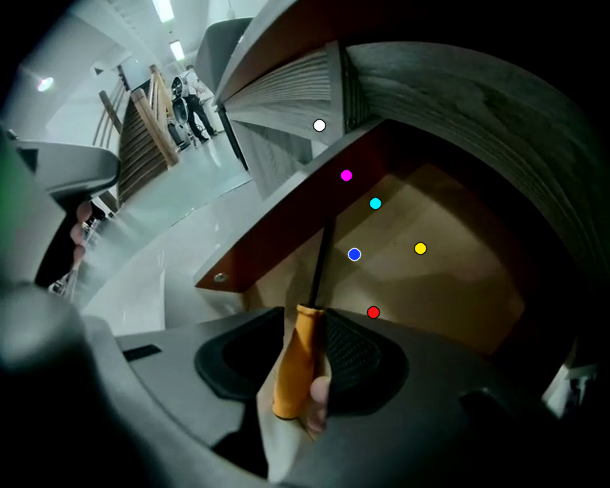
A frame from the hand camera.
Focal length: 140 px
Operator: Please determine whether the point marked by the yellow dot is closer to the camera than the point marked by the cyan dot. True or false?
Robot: True.
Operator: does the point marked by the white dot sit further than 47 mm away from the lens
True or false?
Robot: True.
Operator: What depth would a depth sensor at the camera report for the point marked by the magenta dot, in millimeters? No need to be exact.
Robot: 94 mm.
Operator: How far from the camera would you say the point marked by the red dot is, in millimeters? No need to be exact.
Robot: 86 mm.
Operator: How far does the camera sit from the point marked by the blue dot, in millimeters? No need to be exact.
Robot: 106 mm.
